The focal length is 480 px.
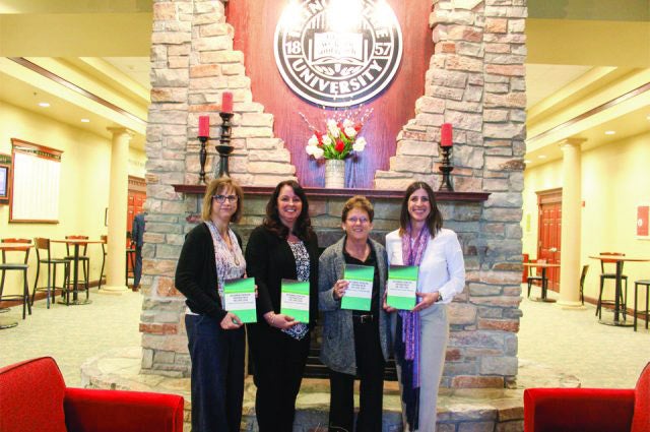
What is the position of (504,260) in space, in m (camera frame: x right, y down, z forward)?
(1.27, 0.32, 3.36)

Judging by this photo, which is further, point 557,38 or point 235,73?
point 557,38

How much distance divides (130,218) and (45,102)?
430 centimetres

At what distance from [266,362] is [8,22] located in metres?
4.64

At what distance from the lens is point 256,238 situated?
2365 millimetres

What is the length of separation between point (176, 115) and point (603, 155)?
825 centimetres

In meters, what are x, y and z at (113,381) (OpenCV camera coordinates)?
(-1.42, 1.11, 3.20)

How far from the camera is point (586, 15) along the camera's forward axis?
170 inches

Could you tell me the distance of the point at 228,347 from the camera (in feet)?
7.52

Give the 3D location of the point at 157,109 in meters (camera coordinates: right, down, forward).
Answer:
(-1.23, -0.78, 3.50)

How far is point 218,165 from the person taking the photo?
345cm

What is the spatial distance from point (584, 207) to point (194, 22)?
8.71m

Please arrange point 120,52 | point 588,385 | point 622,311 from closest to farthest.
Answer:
point 588,385, point 120,52, point 622,311

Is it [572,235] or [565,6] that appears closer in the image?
[565,6]

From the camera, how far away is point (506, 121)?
3410 mm

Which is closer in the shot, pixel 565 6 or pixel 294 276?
pixel 294 276

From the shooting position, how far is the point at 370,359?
235cm

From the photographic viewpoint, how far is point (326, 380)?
332 cm

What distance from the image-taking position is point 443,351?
96.0 inches

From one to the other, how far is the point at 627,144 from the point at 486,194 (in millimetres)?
6450

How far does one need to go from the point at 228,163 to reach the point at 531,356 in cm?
376

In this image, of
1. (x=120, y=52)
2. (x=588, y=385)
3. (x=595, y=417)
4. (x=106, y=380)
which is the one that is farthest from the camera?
(x=120, y=52)

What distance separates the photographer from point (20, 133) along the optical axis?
727 centimetres
